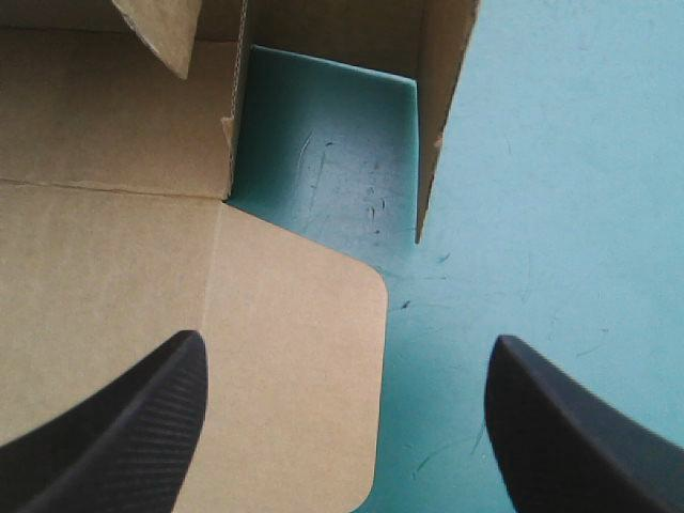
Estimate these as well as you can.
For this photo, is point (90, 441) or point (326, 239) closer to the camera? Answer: Point (90, 441) is nearer the lens.
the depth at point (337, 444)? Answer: The depth is 269 mm.
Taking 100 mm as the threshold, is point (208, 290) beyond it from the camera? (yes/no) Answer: yes
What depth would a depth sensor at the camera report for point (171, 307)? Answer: Looks like 289 mm.
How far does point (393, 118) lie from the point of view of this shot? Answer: It's 307 mm away.
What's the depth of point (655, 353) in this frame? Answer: I'd estimate 275 mm.
